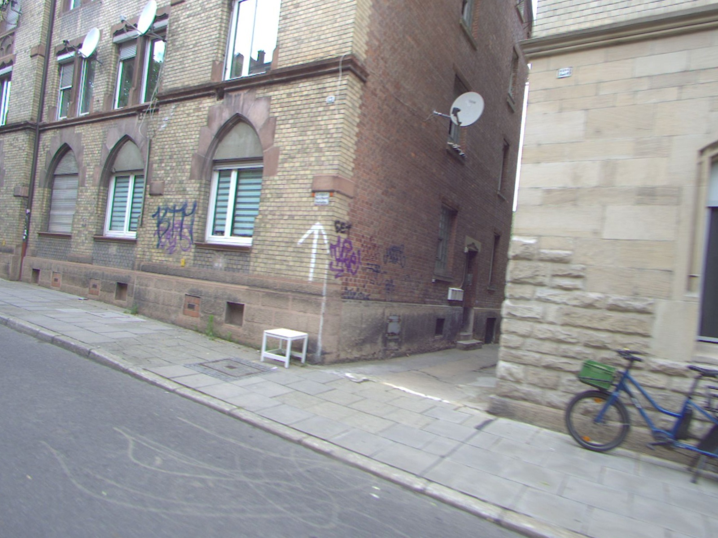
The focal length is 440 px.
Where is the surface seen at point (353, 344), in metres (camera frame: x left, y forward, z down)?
(0.10, 8.07, 1.33)

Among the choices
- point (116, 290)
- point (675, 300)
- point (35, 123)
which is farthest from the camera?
point (35, 123)

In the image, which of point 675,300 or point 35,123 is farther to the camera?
point 35,123

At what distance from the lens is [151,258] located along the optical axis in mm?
10088

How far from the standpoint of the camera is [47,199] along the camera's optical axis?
542 inches

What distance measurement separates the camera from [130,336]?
770cm

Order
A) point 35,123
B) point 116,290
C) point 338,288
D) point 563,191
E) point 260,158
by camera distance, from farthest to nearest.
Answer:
1. point 35,123
2. point 116,290
3. point 260,158
4. point 338,288
5. point 563,191

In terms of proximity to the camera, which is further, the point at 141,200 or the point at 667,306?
the point at 141,200

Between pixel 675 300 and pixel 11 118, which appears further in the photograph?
pixel 11 118

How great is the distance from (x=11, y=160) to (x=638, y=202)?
17219mm

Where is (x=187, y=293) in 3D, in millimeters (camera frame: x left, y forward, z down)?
(3497, 9213, 482)

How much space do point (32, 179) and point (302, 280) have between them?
37.2ft

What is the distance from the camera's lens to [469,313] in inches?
545

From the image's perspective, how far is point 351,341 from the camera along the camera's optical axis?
7972 mm

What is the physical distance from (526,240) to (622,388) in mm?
2016

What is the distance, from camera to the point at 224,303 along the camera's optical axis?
8.59 m

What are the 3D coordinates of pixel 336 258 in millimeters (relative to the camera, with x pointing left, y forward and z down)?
(377, 7556, -162)

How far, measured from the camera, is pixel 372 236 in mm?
8489

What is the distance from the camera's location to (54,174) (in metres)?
13.7

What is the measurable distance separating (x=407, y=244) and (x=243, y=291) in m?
3.61

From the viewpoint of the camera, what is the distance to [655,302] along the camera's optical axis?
188 inches

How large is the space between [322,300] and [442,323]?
5.34 m

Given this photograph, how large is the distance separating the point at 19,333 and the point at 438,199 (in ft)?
28.4
